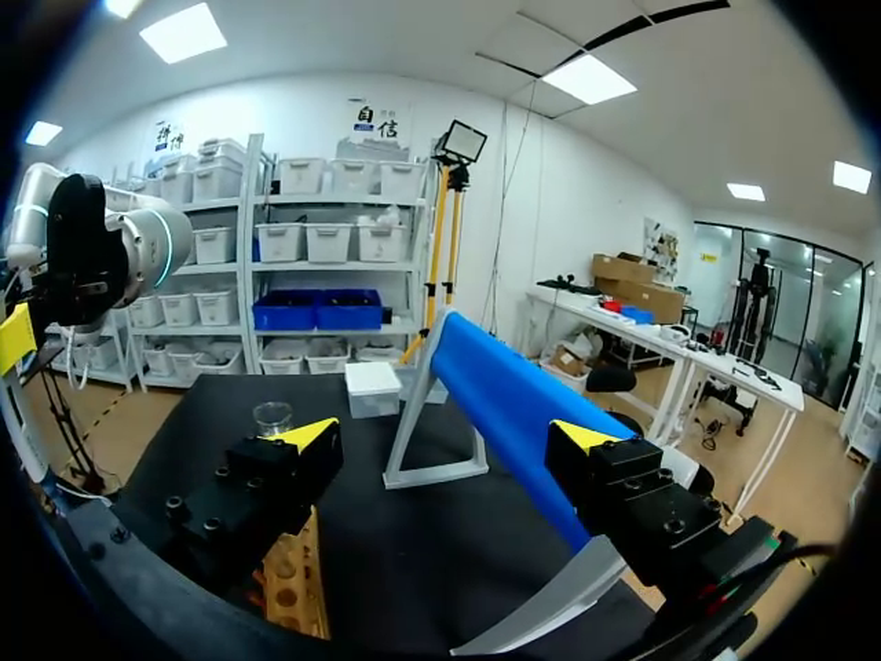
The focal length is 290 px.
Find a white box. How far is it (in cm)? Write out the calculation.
Location: (372, 382)
Endpoints: (347, 392), (401, 386)
Span in the image = √((401 - 347)² + (392 - 386)²) = 54 px
Physical span ≈ 10.6 cm
Depth = focal length · physical span / span in the image = 290 · 10.6 / 54 = 56.9 cm
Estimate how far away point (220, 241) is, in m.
1.382
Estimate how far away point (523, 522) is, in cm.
32.0
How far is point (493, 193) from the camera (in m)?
2.424
